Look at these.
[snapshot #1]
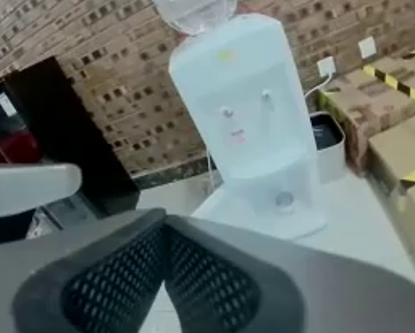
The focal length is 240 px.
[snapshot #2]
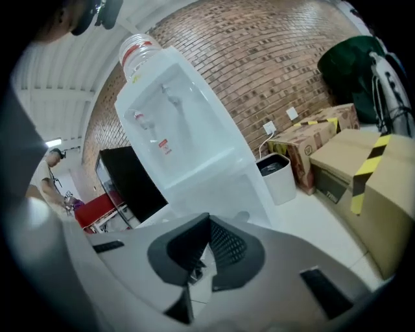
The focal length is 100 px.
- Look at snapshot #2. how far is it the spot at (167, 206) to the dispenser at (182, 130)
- Approx. 25.6 centimetres.
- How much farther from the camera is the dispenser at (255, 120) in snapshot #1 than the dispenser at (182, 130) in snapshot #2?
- 39.7 centimetres.
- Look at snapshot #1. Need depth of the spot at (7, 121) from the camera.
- Approx. 84.2 centimetres.
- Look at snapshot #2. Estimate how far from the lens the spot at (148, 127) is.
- Approx. 24.4 centimetres.
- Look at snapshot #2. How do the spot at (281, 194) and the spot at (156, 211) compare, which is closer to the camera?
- The spot at (281, 194).
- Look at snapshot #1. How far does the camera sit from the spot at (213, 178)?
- Approx. 140.2 centimetres.
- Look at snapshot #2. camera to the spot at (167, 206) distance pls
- Approx. 30.7 centimetres.
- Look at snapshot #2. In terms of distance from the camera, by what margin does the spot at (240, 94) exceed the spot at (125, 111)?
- Approx. 40.3 centimetres.
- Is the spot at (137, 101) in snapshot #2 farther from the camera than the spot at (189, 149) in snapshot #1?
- No.
